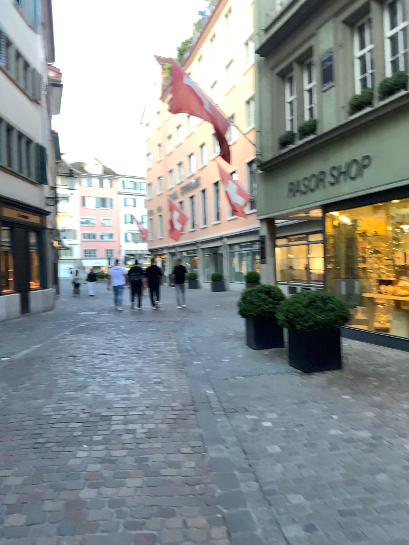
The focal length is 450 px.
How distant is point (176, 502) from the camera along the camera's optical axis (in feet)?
8.34

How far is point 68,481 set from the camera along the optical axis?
275 centimetres

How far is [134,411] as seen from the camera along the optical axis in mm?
4062

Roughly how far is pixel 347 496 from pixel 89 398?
8.68 feet

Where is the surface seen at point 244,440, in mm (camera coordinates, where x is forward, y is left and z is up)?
(3430, -312, -1315)

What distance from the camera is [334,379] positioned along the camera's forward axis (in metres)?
5.00

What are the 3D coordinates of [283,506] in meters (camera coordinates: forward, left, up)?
(2.50, -0.44, -1.32)

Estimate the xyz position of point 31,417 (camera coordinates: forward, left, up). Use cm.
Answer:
(390, 147, -129)

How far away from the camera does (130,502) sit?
8.29 feet

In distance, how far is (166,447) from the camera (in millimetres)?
3301

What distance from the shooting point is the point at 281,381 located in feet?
16.2

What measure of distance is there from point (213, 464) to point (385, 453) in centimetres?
119

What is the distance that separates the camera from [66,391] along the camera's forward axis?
181 inches

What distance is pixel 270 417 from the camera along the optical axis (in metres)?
3.91
